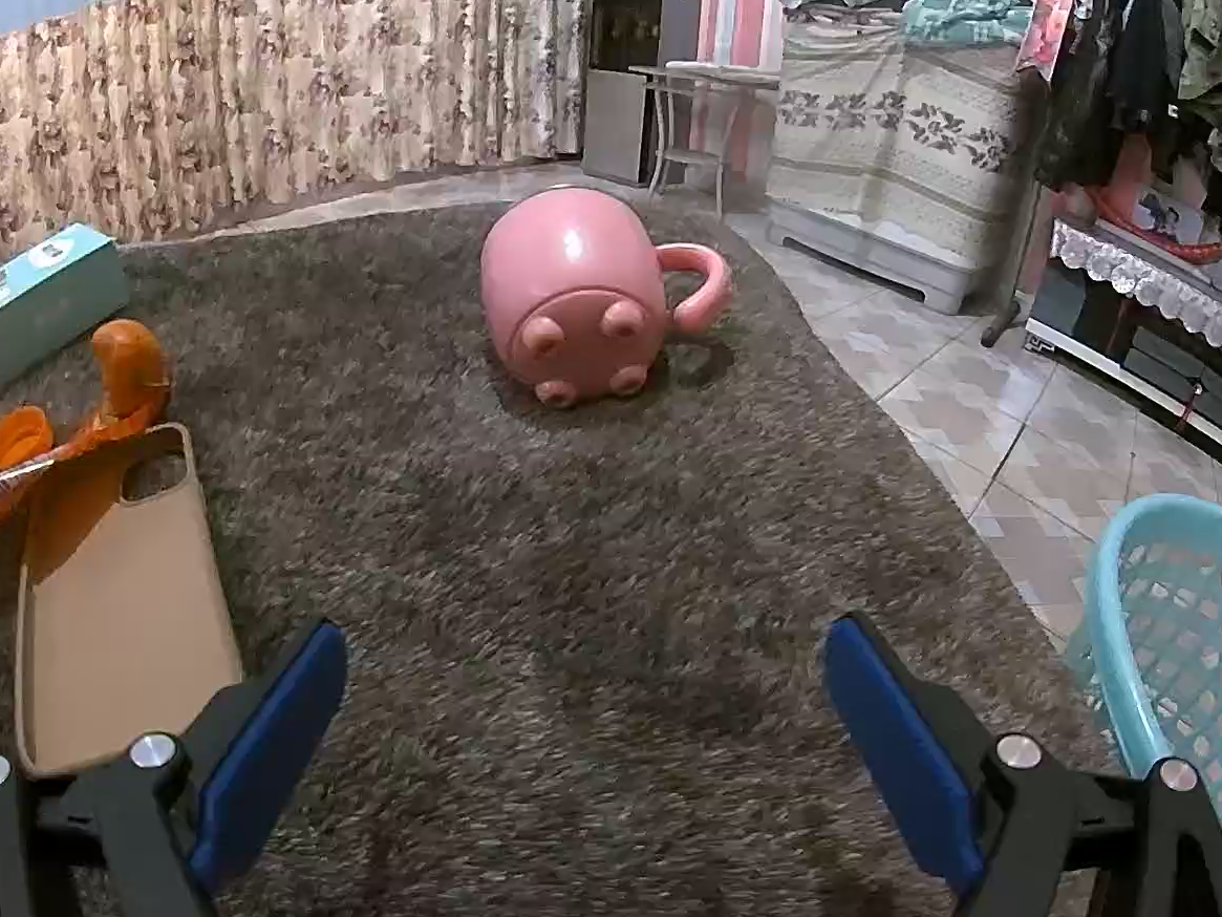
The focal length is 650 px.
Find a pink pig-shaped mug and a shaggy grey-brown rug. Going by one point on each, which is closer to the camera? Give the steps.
Pink pig-shaped mug: at (571, 269), depth ≈ 23.5 cm
Shaggy grey-brown rug: at (582, 851), depth ≈ 11.8 cm
Depths: 11.8 < 23.5
Closer: shaggy grey-brown rug
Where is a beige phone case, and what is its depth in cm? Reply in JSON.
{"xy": [122, 628], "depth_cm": 15.1}
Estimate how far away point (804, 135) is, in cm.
180.2
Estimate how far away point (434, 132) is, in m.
2.45
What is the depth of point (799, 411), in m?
0.25
